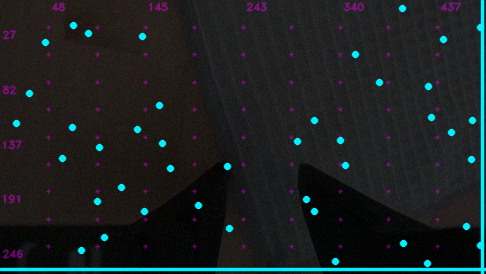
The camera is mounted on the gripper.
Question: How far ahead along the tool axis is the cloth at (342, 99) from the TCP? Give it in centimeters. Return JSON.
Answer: {"answer_cm": 2.0}

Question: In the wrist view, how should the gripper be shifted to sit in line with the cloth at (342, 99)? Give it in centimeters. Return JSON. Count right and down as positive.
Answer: {"right_cm": 3.8, "down_cm": -3.1}

